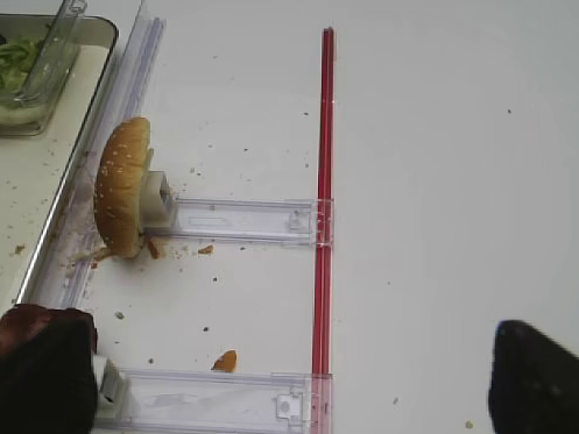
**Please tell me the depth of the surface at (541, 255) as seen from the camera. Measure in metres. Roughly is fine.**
0.40 metres.

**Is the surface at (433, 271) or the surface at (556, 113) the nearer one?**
The surface at (433, 271).

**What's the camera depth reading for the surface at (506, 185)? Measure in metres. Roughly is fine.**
0.43 metres.

